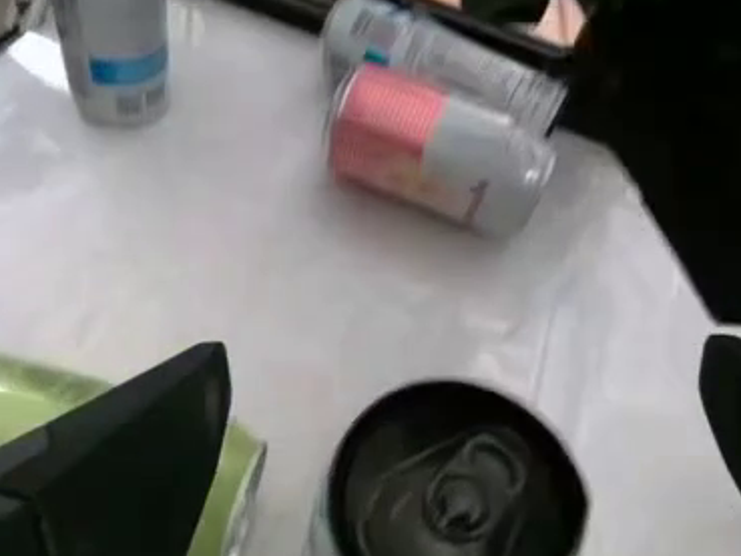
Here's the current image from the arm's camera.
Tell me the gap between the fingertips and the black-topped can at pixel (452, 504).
The gap is 34 mm.
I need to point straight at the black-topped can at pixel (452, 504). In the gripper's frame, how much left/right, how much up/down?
The gripper should go 1 mm to the right and 33 mm down.
